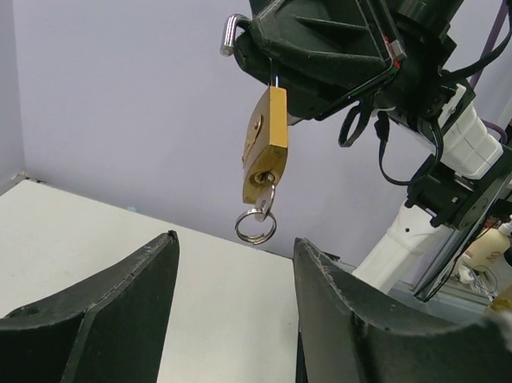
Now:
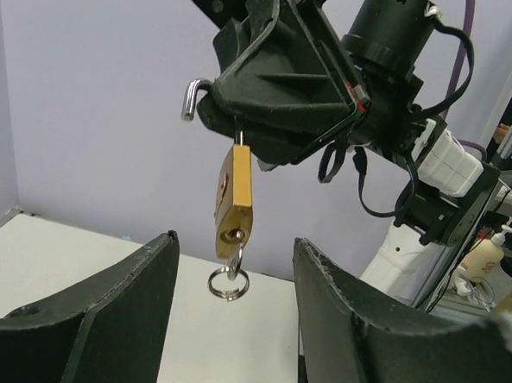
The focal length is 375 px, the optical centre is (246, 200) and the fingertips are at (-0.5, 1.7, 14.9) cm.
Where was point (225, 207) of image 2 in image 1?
[258, 148]
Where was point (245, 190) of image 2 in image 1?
[282, 130]
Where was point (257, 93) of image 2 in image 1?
[295, 37]
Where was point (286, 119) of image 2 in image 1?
[321, 68]
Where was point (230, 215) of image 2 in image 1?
[263, 156]
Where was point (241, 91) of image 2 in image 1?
[280, 33]
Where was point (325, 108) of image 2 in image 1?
[361, 60]
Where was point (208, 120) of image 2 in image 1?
[243, 60]
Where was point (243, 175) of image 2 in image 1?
[280, 115]
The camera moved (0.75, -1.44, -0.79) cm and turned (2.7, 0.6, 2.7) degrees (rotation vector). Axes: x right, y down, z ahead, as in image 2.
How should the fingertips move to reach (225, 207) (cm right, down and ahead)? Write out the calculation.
Match in image 1: (258, 148)
Lens distortion: small
Without the rotation = (258, 148) rotated by (-2.7, -0.6, -2.7) degrees = (252, 166)
Parallax in y = 166 - 207 = -41 px
Pixels from centre = 166 - 200 = -34 px
Depth = (focal length * move down - pixels from centre * move ahead) / parallax = (375 * (-1.44) - (-34) * (-0.79)) / (-41) = (-540 - 26.86) / (-41) = -566.86 / (-41) = 13.8 cm
Right of the camera = (x - centre x) * depth / focal length = (225 - 246) * 13.8 / 375 = -0.8 cm
Down from the camera = (y - centre y) * depth / focal length = (207 - 200) * 13.8 / 375 = 0.3 cm
Offset = (right, down, depth) - fingertips = (-0.8, 0.3, 13.8) - (-0.5, 1.7, 14.9) = (-0.3, -1.4, -1.1) cm
Is that point where the fingertips would close? maybe
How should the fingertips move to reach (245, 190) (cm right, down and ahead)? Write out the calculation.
Match in image 1: (282, 130)
Lens distortion: small
Without the rotation = (282, 130) rotated by (-2.7, -0.6, -2.7) degrees = (275, 147)
Parallax in y = 147 - 190 = -43 px
Pixels from centre = 147 - 200 = -53 px
Depth = (focal length * move down - pixels from centre * move ahead) / parallax = (375 * (-1.44) - (-53) * (-0.79)) / (-43) = (-540 - 41.87) / (-43) = -581.87 / (-43) = 13.5 cm
Right of the camera = (x - centre x) * depth / focal length = (245 - 246) * 13.5 / 375 = 0.0 cm
Down from the camera = (y - centre y) * depth / focal length = (190 - 200) * 13.5 / 375 = -0.4 cm
Offset = (right, down, depth) - fingertips = (0.0, -0.4, 13.5) - (-0.5, 1.7, 14.9) = (0.5, -2.1, -1.4) cm
Is that point where the fingertips would close? no
